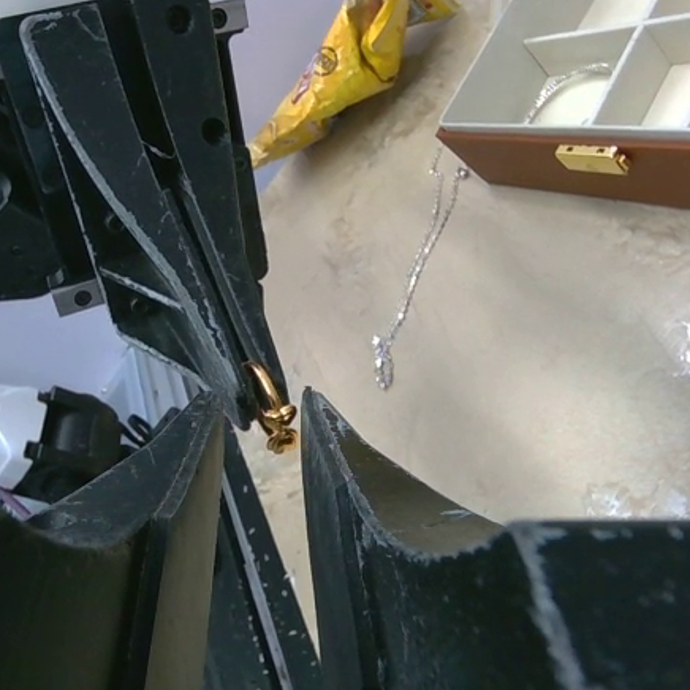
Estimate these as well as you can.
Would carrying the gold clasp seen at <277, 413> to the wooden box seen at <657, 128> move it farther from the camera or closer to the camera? farther
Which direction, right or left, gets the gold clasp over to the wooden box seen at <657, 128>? right
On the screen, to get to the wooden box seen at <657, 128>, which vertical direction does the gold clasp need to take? up
